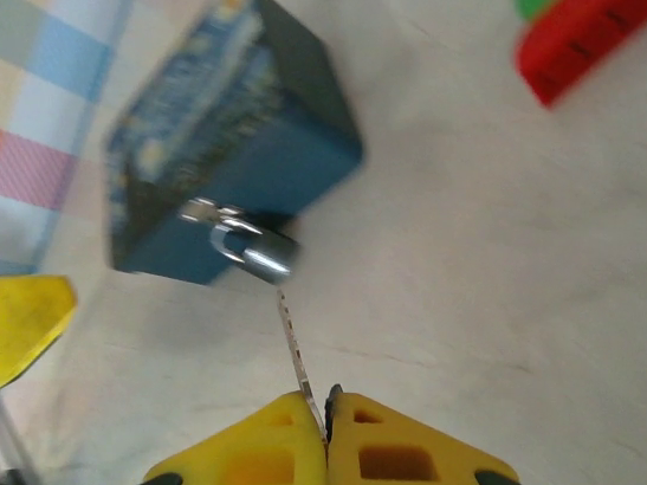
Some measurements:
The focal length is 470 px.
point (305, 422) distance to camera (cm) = 8
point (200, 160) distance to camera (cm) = 26
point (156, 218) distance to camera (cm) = 28
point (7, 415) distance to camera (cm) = 57
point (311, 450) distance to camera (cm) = 7
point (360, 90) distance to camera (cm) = 30
